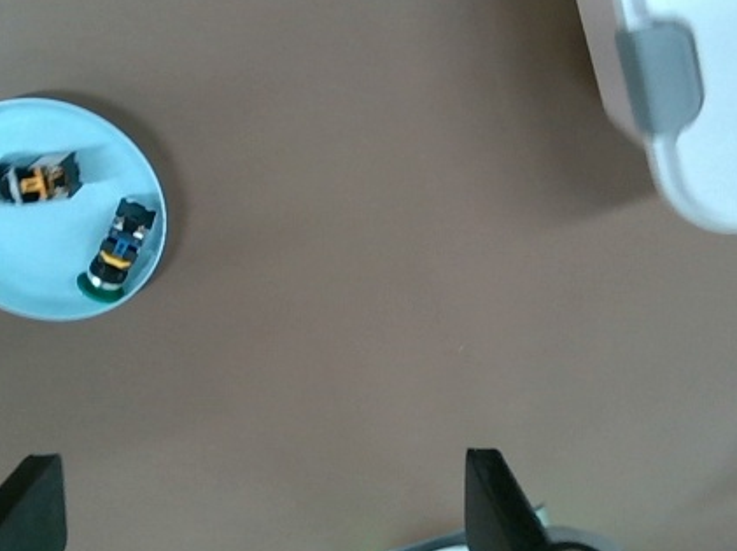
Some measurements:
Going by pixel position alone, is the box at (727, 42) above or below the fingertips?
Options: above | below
above
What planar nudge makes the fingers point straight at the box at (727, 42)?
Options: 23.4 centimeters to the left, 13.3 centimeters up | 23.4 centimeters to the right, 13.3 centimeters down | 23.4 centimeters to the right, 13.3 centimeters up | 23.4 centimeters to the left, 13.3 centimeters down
23.4 centimeters to the right, 13.3 centimeters up
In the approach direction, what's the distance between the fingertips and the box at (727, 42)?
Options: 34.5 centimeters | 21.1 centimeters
21.1 centimeters
